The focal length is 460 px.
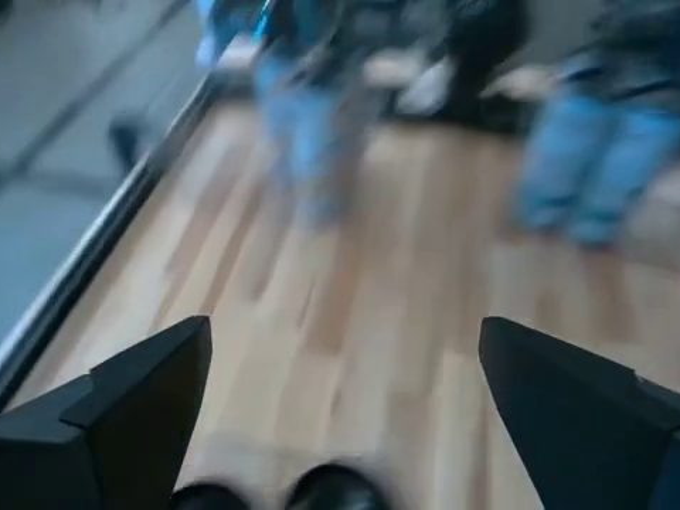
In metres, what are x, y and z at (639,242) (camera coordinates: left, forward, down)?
(-0.321, 0.511, -0.013)

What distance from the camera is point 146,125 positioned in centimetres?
56.5

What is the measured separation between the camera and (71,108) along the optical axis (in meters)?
2.194

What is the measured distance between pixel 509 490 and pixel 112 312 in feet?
1.262

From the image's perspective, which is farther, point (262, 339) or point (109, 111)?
point (109, 111)

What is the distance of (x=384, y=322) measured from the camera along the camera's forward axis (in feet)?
1.451

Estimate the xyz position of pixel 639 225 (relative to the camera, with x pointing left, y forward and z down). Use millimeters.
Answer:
(-332, 528, -32)

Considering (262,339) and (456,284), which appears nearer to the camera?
(262,339)

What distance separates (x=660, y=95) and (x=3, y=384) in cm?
60.6

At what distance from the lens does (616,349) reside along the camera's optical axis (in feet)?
1.408

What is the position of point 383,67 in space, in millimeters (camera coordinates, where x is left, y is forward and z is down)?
(-64, 703, -285)

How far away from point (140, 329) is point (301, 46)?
320 mm

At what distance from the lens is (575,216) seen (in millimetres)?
499

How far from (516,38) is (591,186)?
0.690ft

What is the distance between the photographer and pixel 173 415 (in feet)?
0.272

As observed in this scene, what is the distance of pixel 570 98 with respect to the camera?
0.419m

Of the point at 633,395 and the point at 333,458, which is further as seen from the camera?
the point at 333,458

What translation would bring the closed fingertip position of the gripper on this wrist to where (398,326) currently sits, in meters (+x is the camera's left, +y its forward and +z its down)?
(-0.052, 0.329, 0.048)

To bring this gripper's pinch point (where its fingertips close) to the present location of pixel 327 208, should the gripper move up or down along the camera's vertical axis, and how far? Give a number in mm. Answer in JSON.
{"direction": "up", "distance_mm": 71}

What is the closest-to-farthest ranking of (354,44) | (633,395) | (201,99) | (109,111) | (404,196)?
(633,395) → (354,44) → (404,196) → (201,99) → (109,111)

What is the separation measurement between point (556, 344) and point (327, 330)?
13.87 inches

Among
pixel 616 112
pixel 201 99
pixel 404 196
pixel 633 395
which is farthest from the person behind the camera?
pixel 201 99

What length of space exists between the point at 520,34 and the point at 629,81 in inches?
7.38

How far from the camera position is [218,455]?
360 mm

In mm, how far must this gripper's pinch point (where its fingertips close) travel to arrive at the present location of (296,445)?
292

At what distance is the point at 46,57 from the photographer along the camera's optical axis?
2.483 meters

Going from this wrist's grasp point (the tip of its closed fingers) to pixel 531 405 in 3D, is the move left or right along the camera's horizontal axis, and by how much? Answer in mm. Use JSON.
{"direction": "right", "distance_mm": 33}
